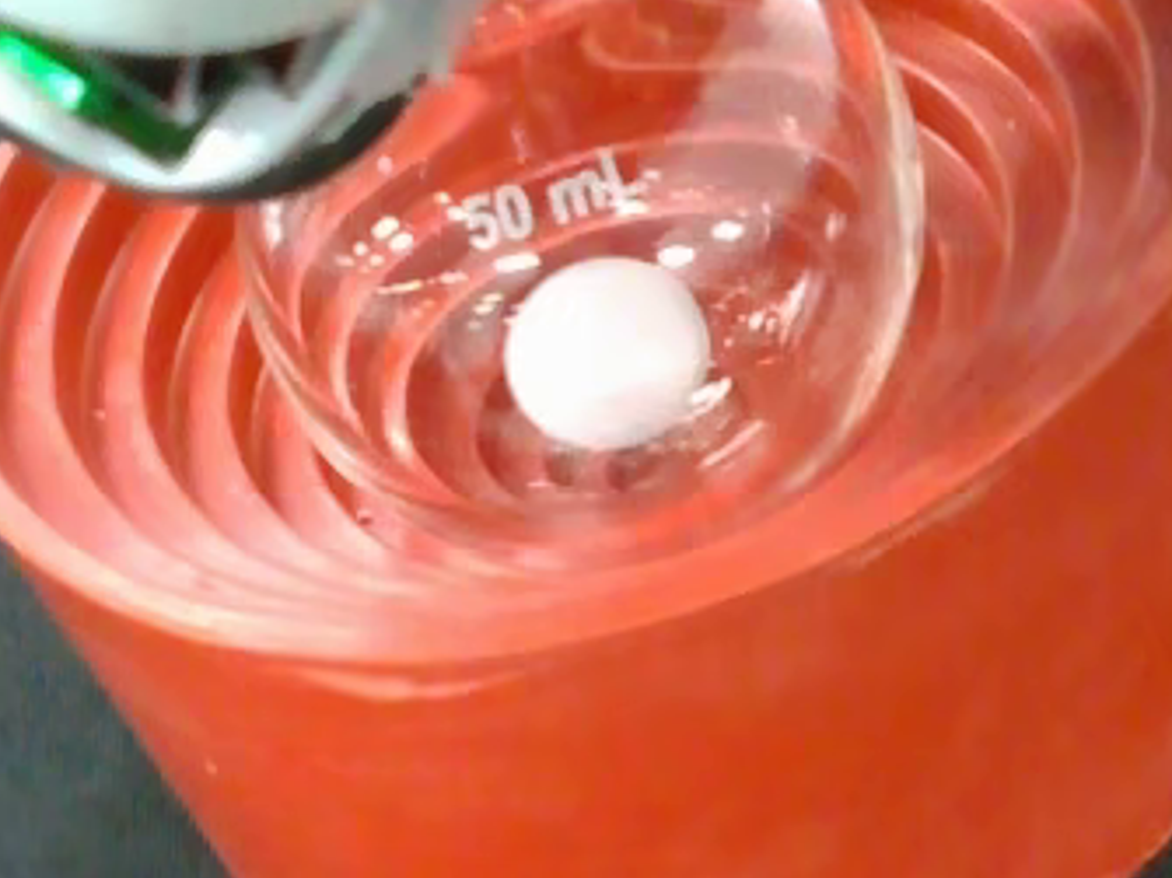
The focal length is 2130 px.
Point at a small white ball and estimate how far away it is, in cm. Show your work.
Position in the image: (603, 344)
Endpoints: (505, 380), (705, 330)
Size in the image = √((705 − 505)² + (380 − 330)²) = 206 px
Physical size ≈ 1.4 cm
Depth = focal length × physical size / size in the image = 2130 × 1.4 / 206 = 14.5 cm
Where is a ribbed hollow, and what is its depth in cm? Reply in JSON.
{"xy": [753, 683], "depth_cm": 12.3}
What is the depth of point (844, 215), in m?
0.143
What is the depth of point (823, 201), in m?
0.143
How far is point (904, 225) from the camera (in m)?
0.143
